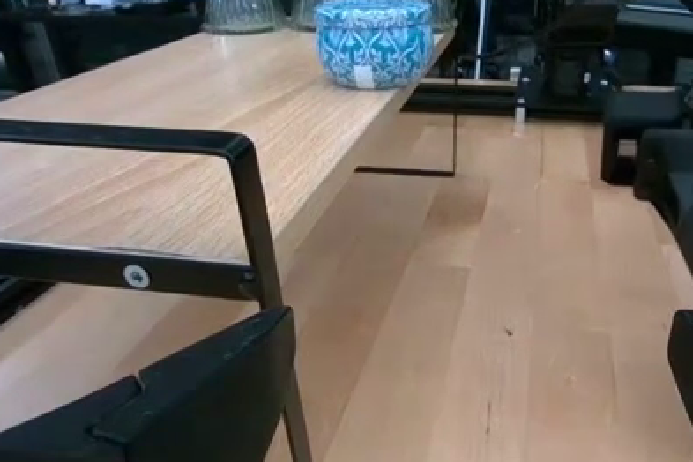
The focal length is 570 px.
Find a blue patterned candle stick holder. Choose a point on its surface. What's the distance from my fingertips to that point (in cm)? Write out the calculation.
Where the fingertips would meet: pixel (479, 333), depth: about 11.0 cm
Blue patterned candle stick holder: pixel (372, 27), depth: about 31.1 cm
Ahead = object depth - fingertip depth = 31.1 - 11.0 = 20.1 cm
Right of the fingertips: about -3.9 cm
Down from the fingertips: about -13.2 cm
Total distance = sqrt(ahead^2 + right^2 + down^2) = sqrt(20.1^2 + (-3.9)^2 + (-13.2)^2) = 24.4 cm
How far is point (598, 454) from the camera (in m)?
0.280
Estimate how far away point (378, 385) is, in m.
0.323
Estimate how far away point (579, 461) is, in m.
0.277
